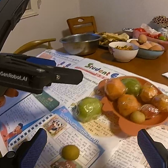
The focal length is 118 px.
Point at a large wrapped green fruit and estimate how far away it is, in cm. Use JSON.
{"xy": [90, 108], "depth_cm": 20.1}
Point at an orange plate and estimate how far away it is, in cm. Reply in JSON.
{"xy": [132, 127], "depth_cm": 17.6}
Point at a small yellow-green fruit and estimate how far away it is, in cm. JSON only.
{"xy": [70, 152], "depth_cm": 15.9}
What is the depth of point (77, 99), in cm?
27.0
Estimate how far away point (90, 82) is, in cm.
31.7
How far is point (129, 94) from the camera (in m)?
0.24
